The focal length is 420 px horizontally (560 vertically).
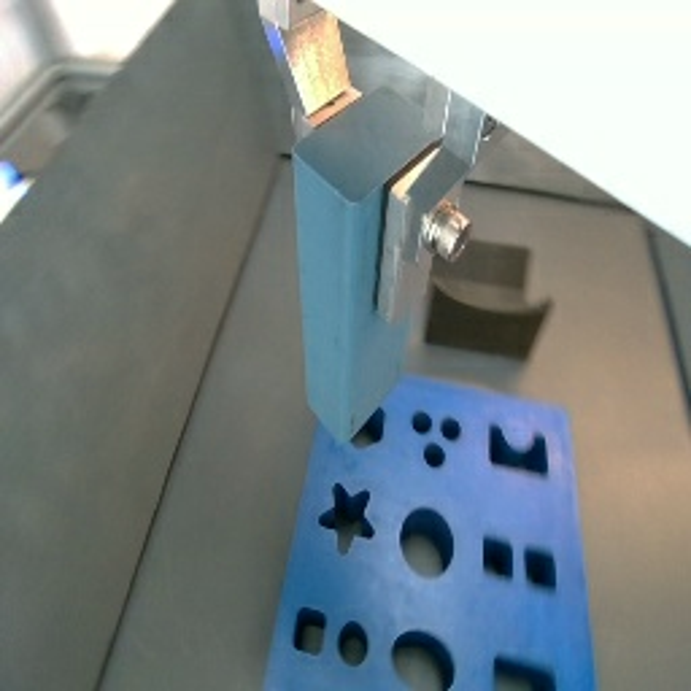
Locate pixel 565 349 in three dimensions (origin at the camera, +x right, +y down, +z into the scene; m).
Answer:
(0.261, 0.001, 0.481)

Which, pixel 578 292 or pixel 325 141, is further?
pixel 578 292

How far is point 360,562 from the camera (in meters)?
0.33

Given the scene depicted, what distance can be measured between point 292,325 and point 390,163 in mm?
397

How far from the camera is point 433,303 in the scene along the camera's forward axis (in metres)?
0.45

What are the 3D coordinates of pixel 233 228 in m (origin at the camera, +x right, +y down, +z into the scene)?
(-0.137, -0.119, 0.555)

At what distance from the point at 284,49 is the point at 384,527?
11.38 inches

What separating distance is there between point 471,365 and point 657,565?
0.21m

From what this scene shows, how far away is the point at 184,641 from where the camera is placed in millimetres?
353

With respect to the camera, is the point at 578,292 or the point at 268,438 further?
the point at 578,292

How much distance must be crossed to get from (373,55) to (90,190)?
403 millimetres

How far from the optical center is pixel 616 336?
19.19 inches

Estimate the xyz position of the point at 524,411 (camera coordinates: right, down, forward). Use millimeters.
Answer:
(173, 44, 389)

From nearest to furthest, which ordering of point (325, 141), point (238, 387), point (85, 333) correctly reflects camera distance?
point (325, 141)
point (85, 333)
point (238, 387)

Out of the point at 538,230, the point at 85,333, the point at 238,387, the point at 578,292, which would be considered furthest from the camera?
the point at 538,230

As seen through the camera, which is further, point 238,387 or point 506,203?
point 506,203

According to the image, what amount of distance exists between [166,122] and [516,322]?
431 mm

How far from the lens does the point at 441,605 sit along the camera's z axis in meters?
0.32

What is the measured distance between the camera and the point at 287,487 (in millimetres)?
415

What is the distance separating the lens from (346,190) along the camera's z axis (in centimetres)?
11.1

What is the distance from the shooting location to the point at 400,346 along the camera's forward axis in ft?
0.59

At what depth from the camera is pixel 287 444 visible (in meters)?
0.44

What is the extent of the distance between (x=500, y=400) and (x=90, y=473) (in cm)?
37.1
